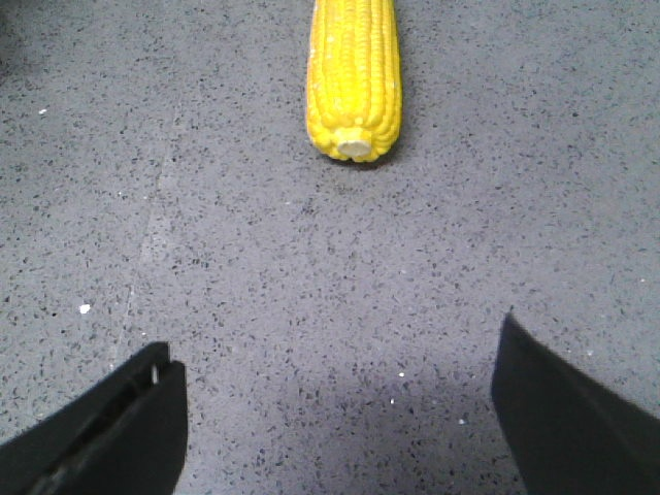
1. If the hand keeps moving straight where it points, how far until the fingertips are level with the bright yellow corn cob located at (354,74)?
17.6 centimetres
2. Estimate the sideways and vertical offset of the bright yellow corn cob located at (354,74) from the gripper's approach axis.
right: 1.0 centimetres / up: 5.6 centimetres
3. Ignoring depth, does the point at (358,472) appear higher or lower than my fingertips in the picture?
lower
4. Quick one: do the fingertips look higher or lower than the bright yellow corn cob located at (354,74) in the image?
lower
